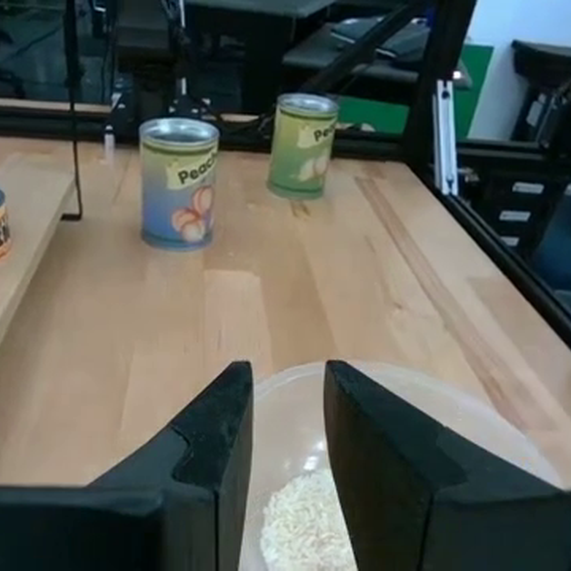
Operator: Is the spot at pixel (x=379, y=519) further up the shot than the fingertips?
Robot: No.
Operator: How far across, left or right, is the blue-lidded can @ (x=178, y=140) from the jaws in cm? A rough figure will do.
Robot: Left by 6 centimeters.
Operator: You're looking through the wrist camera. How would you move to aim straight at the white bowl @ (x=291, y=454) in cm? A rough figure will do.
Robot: Right by 2 centimeters, down by 12 centimeters.
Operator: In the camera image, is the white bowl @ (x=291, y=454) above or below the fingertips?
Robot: Below.
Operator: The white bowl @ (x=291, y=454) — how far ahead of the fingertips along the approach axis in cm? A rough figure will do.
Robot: 13 centimeters.
